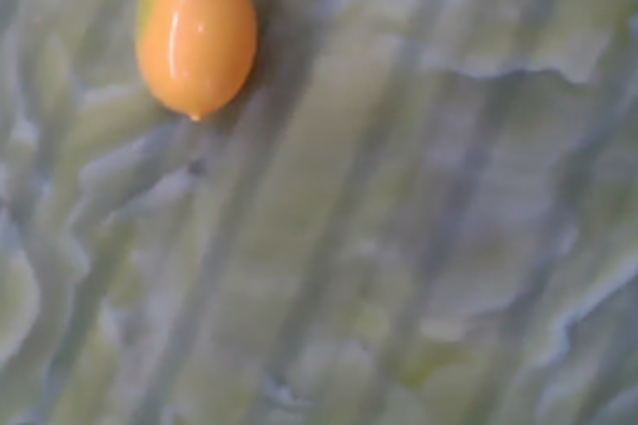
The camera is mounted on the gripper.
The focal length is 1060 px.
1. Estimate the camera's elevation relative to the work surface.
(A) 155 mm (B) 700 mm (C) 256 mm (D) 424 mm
D
